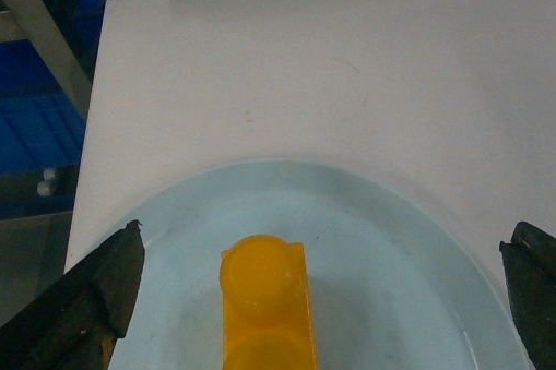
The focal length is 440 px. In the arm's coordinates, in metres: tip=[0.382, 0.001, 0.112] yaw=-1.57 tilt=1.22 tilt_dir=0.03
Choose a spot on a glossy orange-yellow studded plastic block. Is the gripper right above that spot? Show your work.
Glossy orange-yellow studded plastic block: at (267, 313)
Spot straight below the gripper: (326, 355)
Gap right in the picture ≈ -0.017 m
Gap up in the picture ≈ -0.001 m
Picture right, in the arm's axes = (cos(yaw), sin(yaw)) = (cos(-1.57), sin(-1.57)) = (0.001, -1.000)
Picture up, in the arm's axes = (-sin(yaw), cos(yaw)) = (1.000, 0.001)
Move = gap right · picture right + gap up · picture up = -0.017 · (0.001, -1.000) + (-0.001) · (1.000, 0.001) = (-0.001, 0.017) m
Target = tip + move = (0.382, 0.001) + (-0.001, 0.017) = (0.381, 0.018) m
Distance to move = √((-0.001)² + 0.017²) = 0.017 m
Lined up (within 0.02 m)? 0.017 < 0.02, so yes
